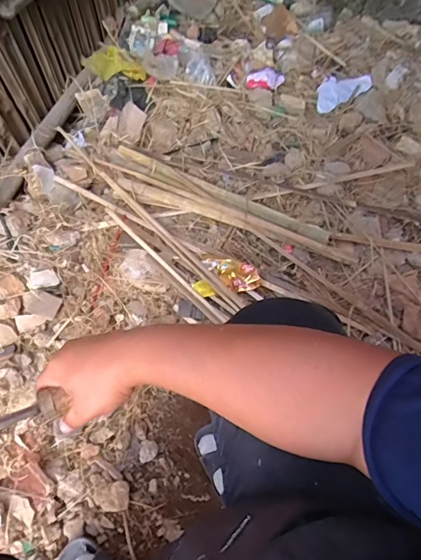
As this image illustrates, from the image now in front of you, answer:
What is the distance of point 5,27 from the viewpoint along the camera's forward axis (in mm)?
925

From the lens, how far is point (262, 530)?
0.325 meters

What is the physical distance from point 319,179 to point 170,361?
77.7 centimetres

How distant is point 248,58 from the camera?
124.8 cm

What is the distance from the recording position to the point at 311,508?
33.8 cm

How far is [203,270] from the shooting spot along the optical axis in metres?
0.899

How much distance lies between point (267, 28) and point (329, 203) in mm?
756

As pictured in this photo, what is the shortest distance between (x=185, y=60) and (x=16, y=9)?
494 millimetres

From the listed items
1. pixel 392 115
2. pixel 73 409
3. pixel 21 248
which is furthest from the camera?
pixel 392 115

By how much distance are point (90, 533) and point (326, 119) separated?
3.599 feet

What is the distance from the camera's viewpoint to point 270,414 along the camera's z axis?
0.343m

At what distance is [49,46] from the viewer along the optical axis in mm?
1084

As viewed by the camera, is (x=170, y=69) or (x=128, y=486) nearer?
(x=128, y=486)

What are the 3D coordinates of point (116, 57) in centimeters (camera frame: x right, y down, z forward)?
(-27.9, -66.1, 124.1)

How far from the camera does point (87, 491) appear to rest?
72.0cm

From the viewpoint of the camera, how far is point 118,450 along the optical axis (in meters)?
0.757

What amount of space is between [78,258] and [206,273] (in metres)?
0.285

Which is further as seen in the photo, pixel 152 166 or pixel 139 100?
pixel 139 100

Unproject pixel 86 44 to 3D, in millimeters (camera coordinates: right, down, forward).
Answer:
(-369, -704, 1247)

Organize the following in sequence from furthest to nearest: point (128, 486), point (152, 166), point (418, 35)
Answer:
1. point (418, 35)
2. point (152, 166)
3. point (128, 486)

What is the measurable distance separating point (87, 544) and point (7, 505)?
15.0cm

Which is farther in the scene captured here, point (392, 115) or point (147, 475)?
point (392, 115)

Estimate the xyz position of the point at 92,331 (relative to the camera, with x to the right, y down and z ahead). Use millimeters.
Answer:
(-238, 103, 847)
